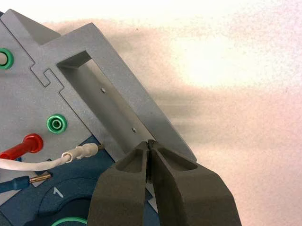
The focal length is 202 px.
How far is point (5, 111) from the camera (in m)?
0.141
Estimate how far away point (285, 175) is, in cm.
22.4
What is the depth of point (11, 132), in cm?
14.3
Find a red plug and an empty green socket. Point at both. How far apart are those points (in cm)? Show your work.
Red plug: pixel (24, 144), depth: about 13.4 cm
Empty green socket: pixel (56, 124), depth: about 13.9 cm
Difference in the image plane: about 2.4 cm
Depth difference = 13.9 - 13.4 = 0.5 cm
Distance = sqrt(difference in the image plane^2 + depth difference^2) = sqrt(2.4^2 + 0.5^2) = 2.5 cm
